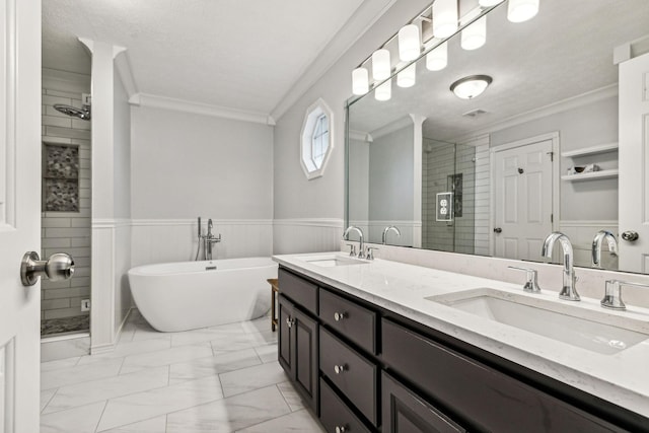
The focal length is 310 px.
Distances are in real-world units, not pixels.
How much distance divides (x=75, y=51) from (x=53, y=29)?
0.30 metres

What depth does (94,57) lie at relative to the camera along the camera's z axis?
249 centimetres

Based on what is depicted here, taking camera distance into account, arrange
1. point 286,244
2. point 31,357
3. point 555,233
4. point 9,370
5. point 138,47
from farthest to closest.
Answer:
point 286,244
point 138,47
point 555,233
point 31,357
point 9,370

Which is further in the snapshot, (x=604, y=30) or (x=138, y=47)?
(x=138, y=47)

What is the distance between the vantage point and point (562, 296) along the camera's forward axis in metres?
0.96

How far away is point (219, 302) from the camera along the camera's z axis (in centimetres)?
303

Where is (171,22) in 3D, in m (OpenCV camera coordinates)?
(-1.13, -1.43, 2.28)

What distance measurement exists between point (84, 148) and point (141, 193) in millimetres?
696

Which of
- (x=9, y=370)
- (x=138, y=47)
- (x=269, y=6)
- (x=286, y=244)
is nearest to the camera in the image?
(x=9, y=370)

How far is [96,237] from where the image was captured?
8.07 feet

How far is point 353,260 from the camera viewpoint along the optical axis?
204cm

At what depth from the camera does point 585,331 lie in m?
0.85

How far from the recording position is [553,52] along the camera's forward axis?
3.63ft

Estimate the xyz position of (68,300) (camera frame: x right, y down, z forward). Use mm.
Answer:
(-2585, 850, 3109)

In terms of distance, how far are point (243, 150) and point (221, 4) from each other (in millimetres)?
2219

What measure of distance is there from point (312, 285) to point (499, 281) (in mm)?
828

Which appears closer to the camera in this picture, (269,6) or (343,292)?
(343,292)

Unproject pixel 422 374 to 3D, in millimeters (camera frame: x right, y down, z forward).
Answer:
(272, 440, 857)

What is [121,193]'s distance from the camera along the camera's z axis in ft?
9.68

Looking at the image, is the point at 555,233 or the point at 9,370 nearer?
the point at 9,370

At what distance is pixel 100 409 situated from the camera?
1.75 meters

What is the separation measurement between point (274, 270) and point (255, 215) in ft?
4.25

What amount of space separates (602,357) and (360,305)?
70 centimetres
